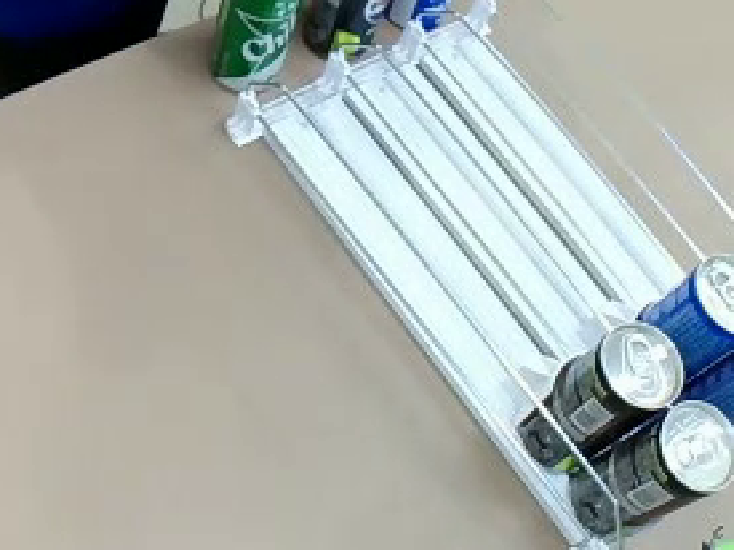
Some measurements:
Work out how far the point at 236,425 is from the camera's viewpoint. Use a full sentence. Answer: The point at 236,425 has a depth from the camera of 56.6cm.
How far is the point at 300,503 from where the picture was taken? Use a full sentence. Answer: The estimated depth of the point at 300,503 from the camera is 55.5cm.
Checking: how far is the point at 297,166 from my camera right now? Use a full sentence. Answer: The camera sees the point at 297,166 at a depth of 65.0cm.
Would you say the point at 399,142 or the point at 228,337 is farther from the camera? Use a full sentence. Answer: When the point at 399,142 and the point at 228,337 are compared by camera distance, the farther is the point at 399,142.
